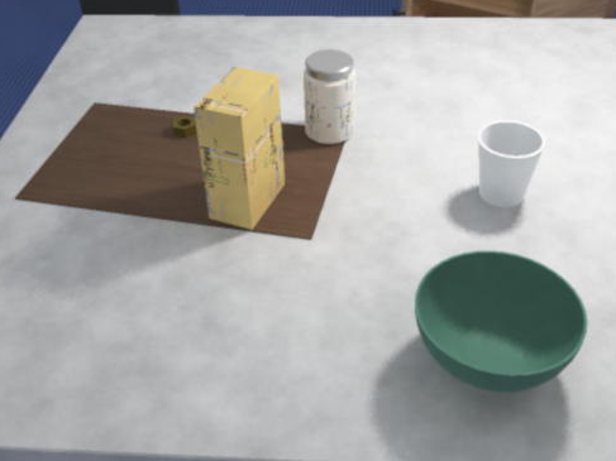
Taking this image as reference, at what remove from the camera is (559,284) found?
80.0cm

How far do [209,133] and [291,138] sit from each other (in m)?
0.249

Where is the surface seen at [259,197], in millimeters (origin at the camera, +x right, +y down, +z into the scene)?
(-61, -42, 970)

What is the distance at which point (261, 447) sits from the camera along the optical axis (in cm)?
73.7

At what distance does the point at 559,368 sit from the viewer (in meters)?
0.717

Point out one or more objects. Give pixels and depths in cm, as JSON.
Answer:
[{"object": "jar", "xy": [329, 96], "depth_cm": 105.2}, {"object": "nut", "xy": [185, 126], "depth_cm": 112.6}, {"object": "cup", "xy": [507, 171], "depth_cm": 94.8}, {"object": "bowl", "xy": [500, 320], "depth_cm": 84.2}]

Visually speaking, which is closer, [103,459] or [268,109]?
[103,459]

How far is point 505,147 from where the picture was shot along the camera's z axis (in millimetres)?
1009

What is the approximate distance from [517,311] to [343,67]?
0.414 meters

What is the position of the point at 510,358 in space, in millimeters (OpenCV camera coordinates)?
(213, 134, 806)

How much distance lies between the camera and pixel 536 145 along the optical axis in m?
0.974

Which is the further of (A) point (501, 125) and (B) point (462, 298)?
(A) point (501, 125)

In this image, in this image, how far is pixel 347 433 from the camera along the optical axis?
746 mm

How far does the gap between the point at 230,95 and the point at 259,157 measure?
87 mm

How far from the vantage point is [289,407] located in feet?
2.530

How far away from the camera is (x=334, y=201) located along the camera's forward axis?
1016 mm

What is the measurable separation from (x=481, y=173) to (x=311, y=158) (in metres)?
0.243

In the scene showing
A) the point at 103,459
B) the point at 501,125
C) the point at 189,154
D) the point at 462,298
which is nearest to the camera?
the point at 103,459
